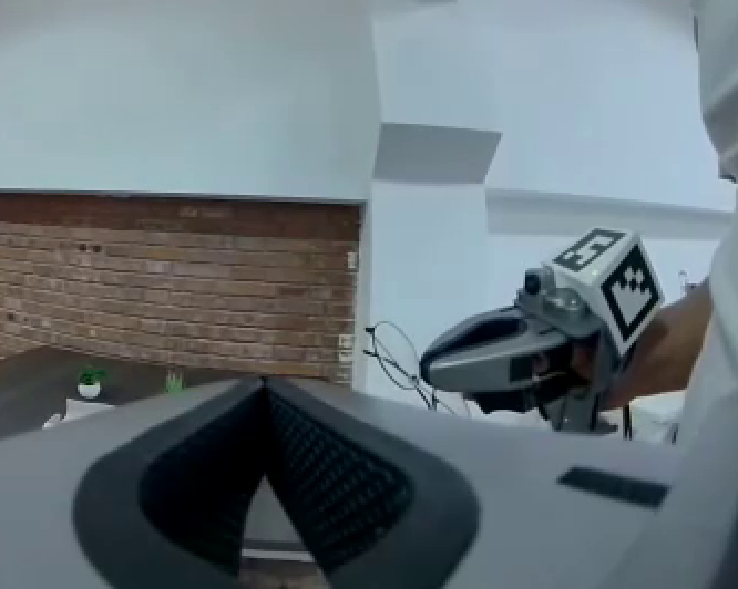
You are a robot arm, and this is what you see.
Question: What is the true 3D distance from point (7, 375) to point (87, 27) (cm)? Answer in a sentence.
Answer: That's roughly 148.5 centimetres.

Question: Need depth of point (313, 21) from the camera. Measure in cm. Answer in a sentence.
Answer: I'd say 103.4 centimetres.

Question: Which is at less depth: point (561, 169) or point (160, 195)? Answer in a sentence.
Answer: Point (160, 195) sits closer.

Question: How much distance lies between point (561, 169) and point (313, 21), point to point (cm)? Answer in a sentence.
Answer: I'd say 118.6 centimetres.

